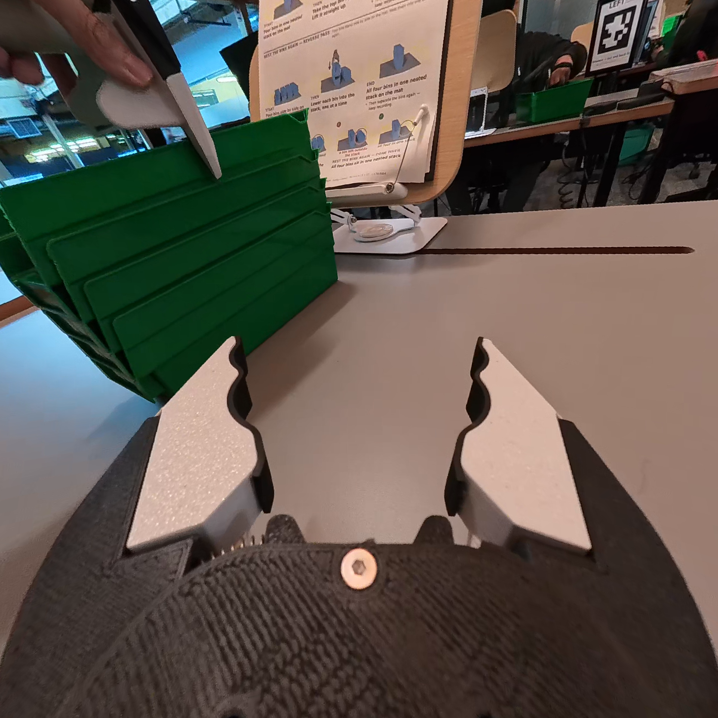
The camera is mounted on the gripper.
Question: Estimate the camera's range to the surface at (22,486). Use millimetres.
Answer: 247

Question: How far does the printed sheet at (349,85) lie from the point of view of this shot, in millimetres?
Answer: 390

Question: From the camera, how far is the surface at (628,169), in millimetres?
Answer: 2721

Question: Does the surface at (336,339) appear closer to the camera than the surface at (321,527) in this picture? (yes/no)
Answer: No

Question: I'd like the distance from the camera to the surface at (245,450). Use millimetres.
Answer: 74

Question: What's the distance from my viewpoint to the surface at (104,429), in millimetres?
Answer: 283

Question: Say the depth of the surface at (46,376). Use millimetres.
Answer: 387

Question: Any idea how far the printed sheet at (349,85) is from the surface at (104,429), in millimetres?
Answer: 489

